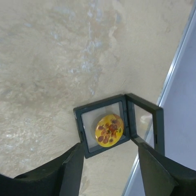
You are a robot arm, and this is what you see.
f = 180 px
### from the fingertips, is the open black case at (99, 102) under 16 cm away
Yes.

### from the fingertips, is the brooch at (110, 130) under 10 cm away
Yes.

